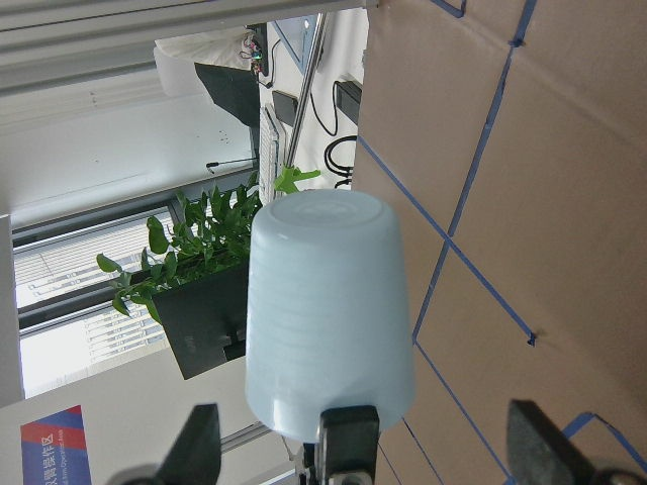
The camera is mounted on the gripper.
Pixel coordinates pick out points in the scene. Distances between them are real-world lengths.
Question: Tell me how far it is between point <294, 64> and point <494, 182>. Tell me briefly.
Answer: My estimate is 70.9 centimetres.

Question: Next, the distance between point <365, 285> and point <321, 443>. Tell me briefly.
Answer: Estimated: 6.4 centimetres.

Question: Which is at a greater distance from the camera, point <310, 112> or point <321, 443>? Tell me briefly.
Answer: Point <310, 112>, I'd say.

